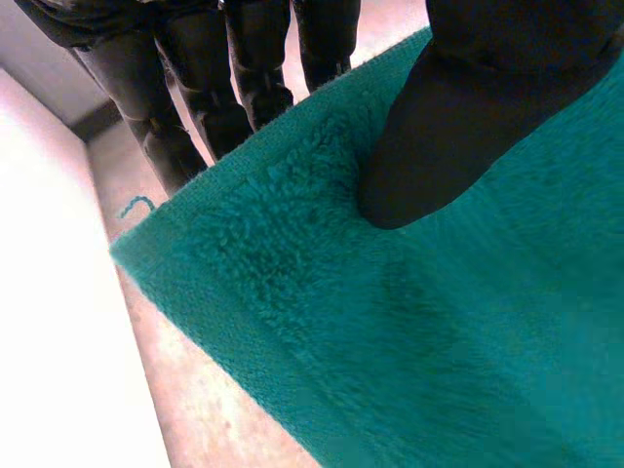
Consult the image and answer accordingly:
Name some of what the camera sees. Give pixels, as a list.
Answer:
- loose thread (136, 200)

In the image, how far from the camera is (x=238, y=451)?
0.56 metres

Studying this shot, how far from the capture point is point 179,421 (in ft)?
2.01

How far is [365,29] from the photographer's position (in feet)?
3.55

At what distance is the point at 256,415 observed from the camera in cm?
57.7

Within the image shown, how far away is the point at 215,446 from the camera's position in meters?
0.57

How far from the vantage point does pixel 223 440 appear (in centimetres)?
57.5
